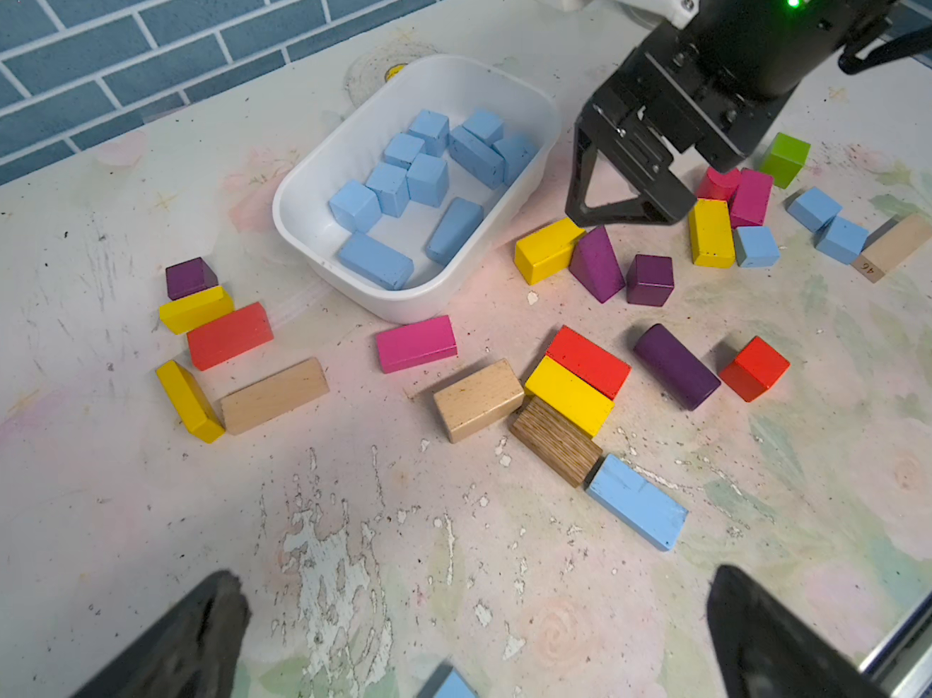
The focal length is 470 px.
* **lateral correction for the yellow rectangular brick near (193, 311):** Left
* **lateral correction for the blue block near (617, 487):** Right
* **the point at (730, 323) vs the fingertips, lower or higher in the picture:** Higher
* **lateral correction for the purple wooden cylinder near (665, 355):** Right
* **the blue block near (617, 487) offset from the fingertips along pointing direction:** 0.168 meters
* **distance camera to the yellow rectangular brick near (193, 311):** 0.380 meters
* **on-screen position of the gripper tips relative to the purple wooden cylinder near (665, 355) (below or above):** Below
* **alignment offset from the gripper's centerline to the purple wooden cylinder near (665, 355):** Right by 0.141 meters, down by 0.100 meters
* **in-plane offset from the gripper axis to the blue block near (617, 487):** Right by 0.096 meters, down by 0.156 meters
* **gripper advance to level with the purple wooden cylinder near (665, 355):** 0.232 meters
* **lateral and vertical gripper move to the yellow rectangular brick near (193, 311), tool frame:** Left by 0.223 meters, down by 0.088 meters
